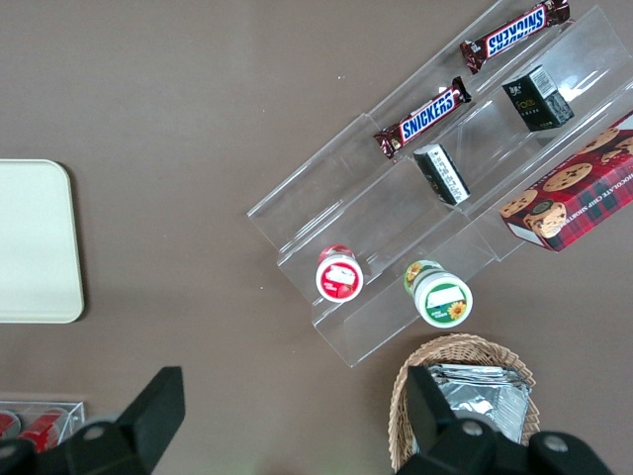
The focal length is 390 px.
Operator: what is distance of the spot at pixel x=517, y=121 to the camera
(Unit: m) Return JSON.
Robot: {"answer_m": 0.571}
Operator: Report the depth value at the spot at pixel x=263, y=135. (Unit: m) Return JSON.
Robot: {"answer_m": 0.574}
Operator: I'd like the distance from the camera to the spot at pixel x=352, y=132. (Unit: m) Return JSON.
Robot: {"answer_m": 0.572}
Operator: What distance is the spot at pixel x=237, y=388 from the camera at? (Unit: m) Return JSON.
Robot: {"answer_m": 0.653}
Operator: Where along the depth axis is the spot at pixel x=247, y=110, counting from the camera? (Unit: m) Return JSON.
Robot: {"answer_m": 0.567}
